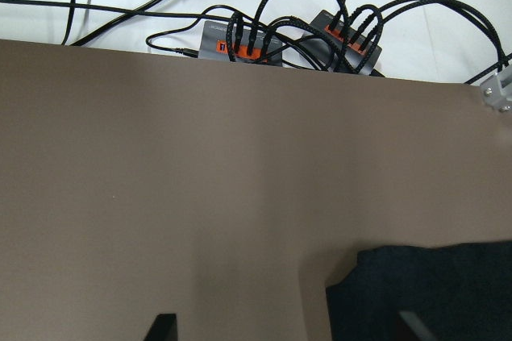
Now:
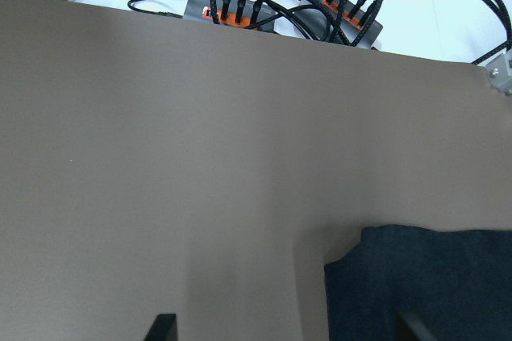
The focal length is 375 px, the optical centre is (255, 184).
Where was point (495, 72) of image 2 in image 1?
[489, 92]
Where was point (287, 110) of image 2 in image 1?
[302, 138]
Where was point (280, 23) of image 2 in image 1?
[288, 53]
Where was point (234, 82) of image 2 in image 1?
[252, 114]
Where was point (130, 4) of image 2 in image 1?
[147, 41]
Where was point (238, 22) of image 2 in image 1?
[249, 54]
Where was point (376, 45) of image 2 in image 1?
[377, 67]
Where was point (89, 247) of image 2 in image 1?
[135, 276]
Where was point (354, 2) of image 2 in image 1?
[355, 29]
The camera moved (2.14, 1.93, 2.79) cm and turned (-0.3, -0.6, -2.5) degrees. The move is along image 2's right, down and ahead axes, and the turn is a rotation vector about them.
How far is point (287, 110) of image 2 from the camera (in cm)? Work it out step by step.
Match in image 1: (302, 138)
Lens distortion: small
Without the rotation = (302, 138) rotated by (0.3, 0.6, 2.5) degrees = (308, 138)
Disparity in y = 138 − 110 = 28 px
Pixels from centre = 138 − 184 = -46 px
Depth = (focal length × move down − pixels from centre × move ahead) ÷ disparity = (375 × 1.93 − (-46) × 2.79) ÷ 28 = (723.75 − (-128.34)) ÷ 28 = 852.09 ÷ 28 = 30.4 cm
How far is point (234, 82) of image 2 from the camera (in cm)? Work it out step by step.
Match in image 1: (252, 114)
Lens distortion: small
Without the rotation = (252, 114) rotated by (0.3, 0.6, 2.5) degrees = (259, 112)
Disparity in y = 112 − 82 = 30 px
Pixels from centre = 112 − 184 = -72 px
Depth = (focal length × move down − pixels from centre × move ahead) ÷ disparity = (375 × 1.93 − (-72) × 2.79) ÷ 30 = (723.75 − (-200.88)) ÷ 30 = 924.63 ÷ 30 = 30.8 cm
